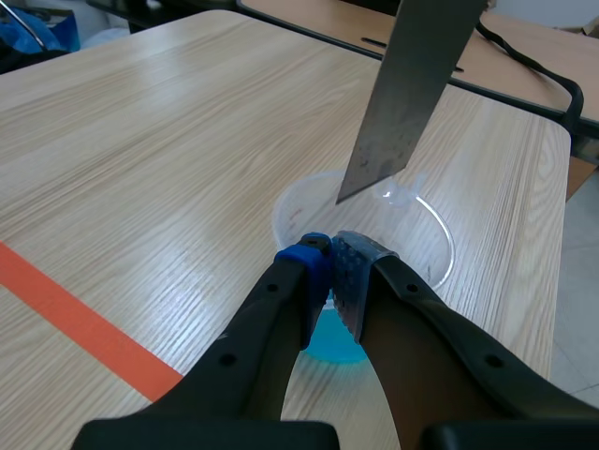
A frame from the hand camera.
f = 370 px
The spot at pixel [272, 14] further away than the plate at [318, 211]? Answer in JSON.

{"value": true}

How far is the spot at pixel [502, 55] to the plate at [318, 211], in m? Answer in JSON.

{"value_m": 0.632}

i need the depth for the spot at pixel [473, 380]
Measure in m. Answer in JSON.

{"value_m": 0.060}

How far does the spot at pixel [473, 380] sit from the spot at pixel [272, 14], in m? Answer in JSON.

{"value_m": 0.729}

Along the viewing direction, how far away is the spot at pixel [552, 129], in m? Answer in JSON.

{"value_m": 0.483}

